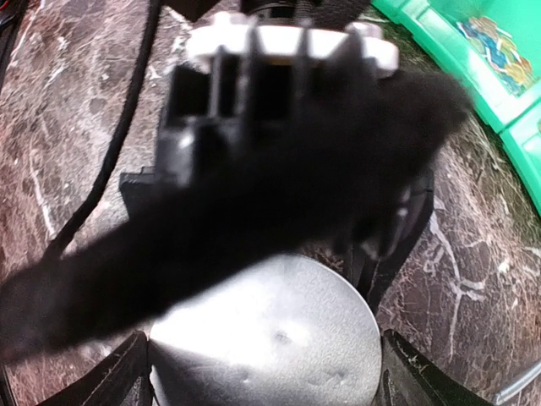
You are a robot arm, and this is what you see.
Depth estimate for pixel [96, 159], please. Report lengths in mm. 179
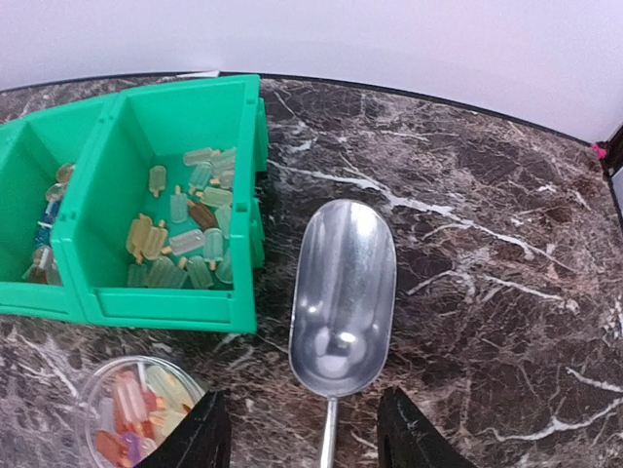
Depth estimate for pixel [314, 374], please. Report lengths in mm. 186
